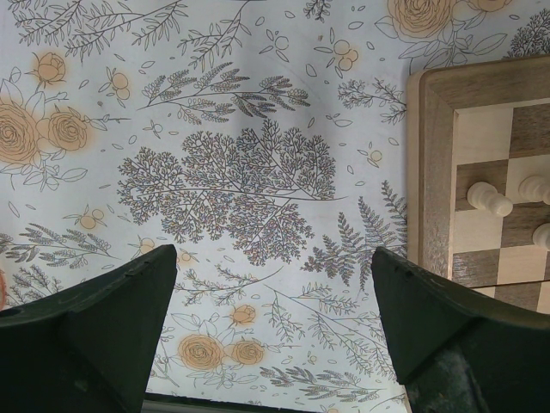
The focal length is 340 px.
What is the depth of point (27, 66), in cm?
21.3
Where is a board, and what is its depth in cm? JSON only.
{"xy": [478, 122], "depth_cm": 19.3}
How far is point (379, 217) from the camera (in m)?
0.242
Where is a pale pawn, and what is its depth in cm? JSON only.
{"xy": [484, 197], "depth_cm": 19.7}
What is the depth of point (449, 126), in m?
0.194
